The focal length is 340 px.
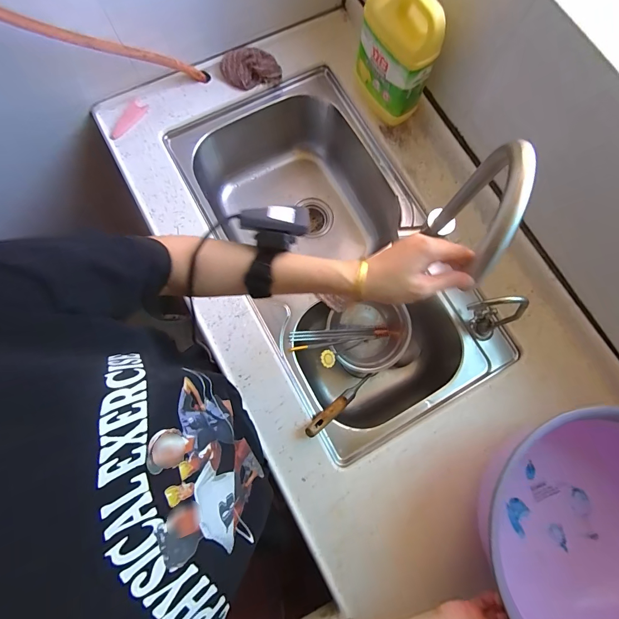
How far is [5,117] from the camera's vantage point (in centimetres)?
59.9

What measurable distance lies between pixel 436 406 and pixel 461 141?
0.501 m

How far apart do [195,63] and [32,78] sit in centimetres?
29.4

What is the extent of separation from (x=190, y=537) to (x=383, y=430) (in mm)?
431

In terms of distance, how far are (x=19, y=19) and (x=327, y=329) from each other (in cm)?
65.1

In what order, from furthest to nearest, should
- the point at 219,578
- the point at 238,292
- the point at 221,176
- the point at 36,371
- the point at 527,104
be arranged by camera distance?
the point at 221,176 > the point at 527,104 > the point at 238,292 > the point at 219,578 > the point at 36,371

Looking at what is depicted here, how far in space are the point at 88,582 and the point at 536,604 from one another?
57.5 cm

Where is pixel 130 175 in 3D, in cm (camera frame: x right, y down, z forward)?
(-34.8, -26.0, 67.0)

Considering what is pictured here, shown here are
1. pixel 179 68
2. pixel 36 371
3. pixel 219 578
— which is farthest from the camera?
pixel 179 68

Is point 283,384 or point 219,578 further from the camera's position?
point 283,384

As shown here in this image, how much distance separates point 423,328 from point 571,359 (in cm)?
30.6

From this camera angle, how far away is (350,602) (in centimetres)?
53.2

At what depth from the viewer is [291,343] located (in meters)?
0.638

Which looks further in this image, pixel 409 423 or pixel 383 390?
pixel 383 390

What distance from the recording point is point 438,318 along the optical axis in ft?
2.733

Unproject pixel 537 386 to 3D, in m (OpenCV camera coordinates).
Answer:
(0.398, 0.134, 0.603)

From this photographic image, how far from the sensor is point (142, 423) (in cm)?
24.7

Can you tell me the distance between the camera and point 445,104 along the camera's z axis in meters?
0.645

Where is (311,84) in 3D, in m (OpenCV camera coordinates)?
(0.004, -0.497, 0.764)

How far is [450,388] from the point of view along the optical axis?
2.062 feet

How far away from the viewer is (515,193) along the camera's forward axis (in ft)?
1.057

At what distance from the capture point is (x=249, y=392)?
23.48 inches

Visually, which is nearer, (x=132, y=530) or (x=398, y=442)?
(x=132, y=530)
